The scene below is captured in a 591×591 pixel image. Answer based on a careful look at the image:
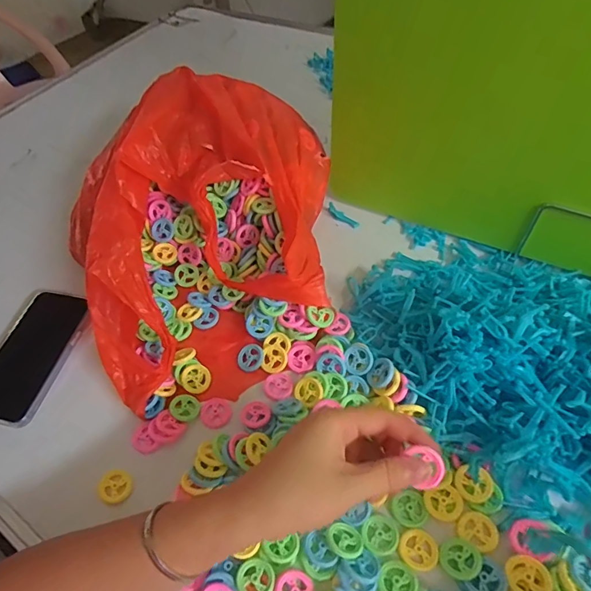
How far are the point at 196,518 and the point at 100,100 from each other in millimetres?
942

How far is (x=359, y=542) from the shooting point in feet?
1.10

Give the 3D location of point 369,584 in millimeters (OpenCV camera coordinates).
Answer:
(54, 216, 314)

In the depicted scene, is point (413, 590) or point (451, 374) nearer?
point (413, 590)

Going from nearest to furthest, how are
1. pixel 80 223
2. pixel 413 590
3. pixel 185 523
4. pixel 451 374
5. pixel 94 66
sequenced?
1. pixel 185 523
2. pixel 413 590
3. pixel 451 374
4. pixel 80 223
5. pixel 94 66

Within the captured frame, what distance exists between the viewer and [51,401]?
434 mm

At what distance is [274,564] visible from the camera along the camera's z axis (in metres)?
0.33

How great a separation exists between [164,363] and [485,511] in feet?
1.01

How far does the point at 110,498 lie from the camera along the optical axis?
14.29 inches

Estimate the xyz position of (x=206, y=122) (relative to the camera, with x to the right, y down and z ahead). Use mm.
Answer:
(-112, -211, 532)

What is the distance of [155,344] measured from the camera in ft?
1.46

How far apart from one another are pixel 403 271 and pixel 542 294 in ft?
0.46

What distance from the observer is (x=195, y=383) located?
0.42 meters

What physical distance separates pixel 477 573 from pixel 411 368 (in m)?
0.17

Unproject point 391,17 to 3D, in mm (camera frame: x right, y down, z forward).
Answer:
(100, -297, 489)

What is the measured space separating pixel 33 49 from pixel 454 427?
2.08 meters

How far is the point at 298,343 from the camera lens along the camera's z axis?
1.474 feet

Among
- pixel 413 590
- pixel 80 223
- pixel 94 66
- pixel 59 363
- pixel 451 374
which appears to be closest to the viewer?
pixel 413 590

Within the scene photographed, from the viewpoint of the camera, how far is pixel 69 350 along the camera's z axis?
0.46m

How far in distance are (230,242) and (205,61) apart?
71.1 cm

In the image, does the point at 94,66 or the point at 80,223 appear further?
the point at 94,66

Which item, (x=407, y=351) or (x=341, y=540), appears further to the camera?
(x=407, y=351)

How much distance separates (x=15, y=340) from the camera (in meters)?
0.47
